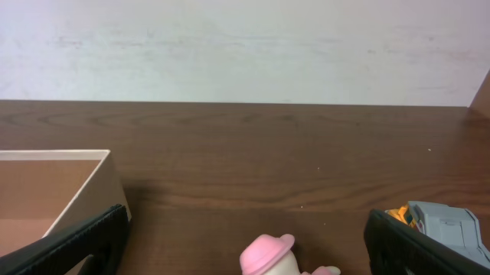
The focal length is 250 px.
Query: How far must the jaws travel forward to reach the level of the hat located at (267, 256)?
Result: 7.8 cm
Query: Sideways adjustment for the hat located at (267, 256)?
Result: right by 2.1 cm
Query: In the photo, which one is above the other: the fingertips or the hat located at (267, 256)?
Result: the fingertips
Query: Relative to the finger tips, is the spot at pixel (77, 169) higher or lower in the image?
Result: higher
